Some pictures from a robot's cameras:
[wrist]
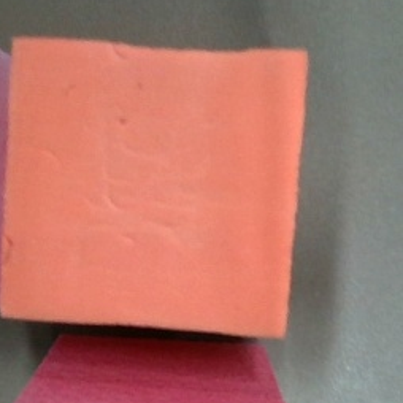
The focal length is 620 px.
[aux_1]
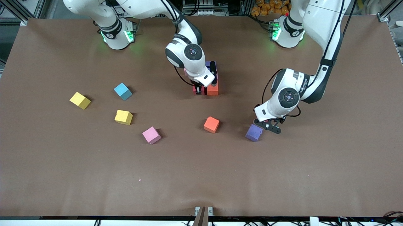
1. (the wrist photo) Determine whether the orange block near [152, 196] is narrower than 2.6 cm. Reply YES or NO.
NO.
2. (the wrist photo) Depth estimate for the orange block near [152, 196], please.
About 12.6 cm.
